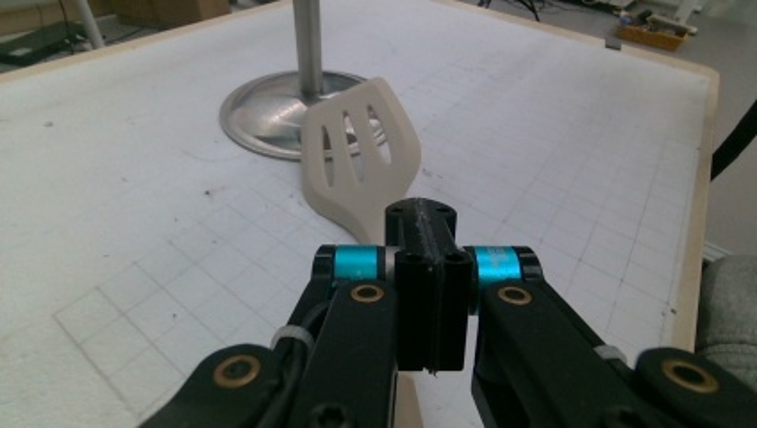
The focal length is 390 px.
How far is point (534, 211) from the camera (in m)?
0.254
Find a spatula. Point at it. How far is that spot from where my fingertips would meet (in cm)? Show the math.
Where the fingertips would meet: at (411, 239), depth: about 11.4 cm
Spatula: at (354, 184), depth: about 23.9 cm
Ahead = object depth - fingertip depth = 23.9 - 11.4 = 12.5 cm
Right of the fingertips: about -2.5 cm
Down from the fingertips: about -2.6 cm
Distance = sqrt(ahead^2 + right^2 + down^2) = sqrt(12.5^2 + (-2.5)^2 + (-2.6)^2) = 13.0 cm
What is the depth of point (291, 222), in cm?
23.2
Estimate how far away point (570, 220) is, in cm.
25.0
